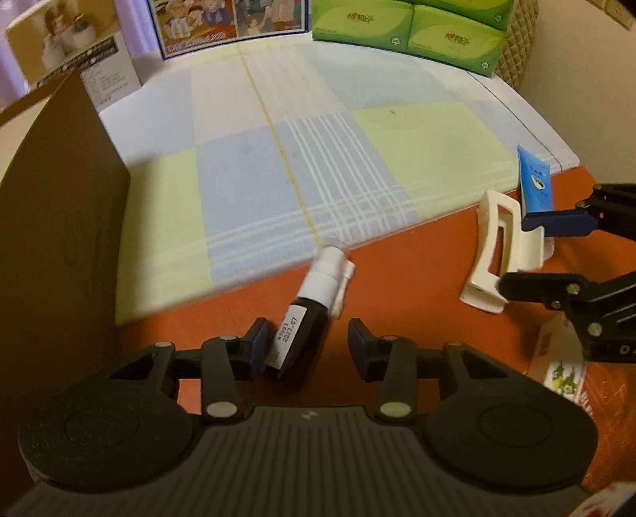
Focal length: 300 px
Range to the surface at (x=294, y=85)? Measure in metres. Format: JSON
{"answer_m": 0.283}
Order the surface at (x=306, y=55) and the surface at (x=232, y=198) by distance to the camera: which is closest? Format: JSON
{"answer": "surface at (x=232, y=198)"}
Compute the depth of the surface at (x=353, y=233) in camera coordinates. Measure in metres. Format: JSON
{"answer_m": 0.197}
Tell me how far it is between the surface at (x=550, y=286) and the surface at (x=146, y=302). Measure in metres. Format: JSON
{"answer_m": 0.238}
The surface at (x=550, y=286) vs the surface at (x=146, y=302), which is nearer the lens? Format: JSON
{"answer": "surface at (x=550, y=286)"}
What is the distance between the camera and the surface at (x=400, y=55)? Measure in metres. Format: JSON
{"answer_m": 0.329}
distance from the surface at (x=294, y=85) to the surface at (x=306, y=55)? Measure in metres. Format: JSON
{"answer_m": 0.083}
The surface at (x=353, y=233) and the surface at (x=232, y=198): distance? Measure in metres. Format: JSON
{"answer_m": 0.091}
